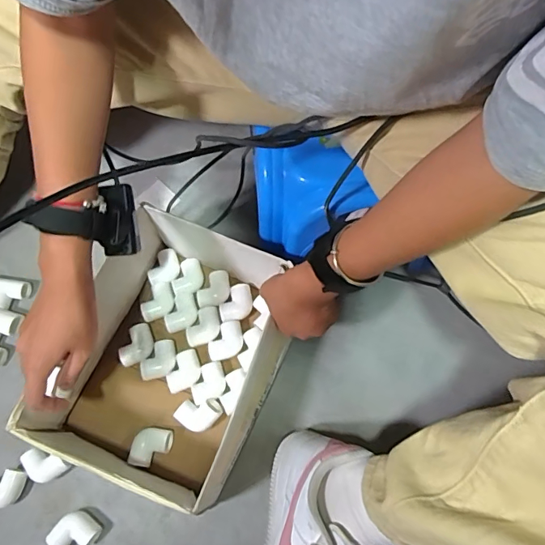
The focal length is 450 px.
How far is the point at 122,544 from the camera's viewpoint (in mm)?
516

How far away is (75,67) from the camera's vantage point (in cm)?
35.3

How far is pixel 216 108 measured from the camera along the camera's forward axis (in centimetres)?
46.6

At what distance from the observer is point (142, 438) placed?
0.535 metres

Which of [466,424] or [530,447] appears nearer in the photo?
[530,447]

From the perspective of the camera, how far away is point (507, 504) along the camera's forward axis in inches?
12.39

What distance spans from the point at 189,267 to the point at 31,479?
32.5 cm

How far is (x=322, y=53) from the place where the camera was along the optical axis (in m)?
0.264

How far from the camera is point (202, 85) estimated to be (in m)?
0.434

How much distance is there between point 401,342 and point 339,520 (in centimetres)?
25.9

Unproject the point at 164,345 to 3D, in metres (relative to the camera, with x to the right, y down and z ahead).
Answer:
(-0.140, 0.095, 0.586)

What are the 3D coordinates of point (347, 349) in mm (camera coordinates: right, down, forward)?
(100, 103, 605)

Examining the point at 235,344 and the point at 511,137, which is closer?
the point at 511,137

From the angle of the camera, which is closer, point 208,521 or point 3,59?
point 3,59

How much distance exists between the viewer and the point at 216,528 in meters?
0.520

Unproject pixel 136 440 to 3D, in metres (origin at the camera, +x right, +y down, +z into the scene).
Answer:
(-0.162, 0.200, 0.534)

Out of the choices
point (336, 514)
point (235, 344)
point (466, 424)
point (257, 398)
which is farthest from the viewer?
point (235, 344)

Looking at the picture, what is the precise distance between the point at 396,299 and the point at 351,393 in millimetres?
146

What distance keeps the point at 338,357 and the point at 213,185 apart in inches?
12.67

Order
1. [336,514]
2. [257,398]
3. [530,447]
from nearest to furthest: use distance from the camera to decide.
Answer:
[530,447], [336,514], [257,398]

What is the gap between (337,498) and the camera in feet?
1.393

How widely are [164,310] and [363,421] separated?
29.4cm

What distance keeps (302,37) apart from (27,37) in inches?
8.58
